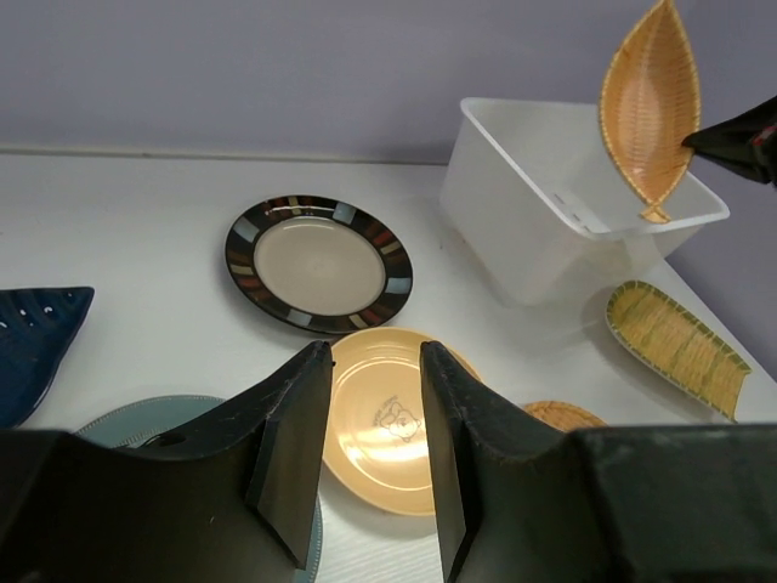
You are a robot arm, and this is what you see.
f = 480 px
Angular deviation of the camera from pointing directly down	45°
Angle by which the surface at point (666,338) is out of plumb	76°
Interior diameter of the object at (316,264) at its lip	19.8 cm
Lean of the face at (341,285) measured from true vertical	89°
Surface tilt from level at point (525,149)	86°
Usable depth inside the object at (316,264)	1.6 cm
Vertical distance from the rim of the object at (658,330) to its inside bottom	2.5 cm
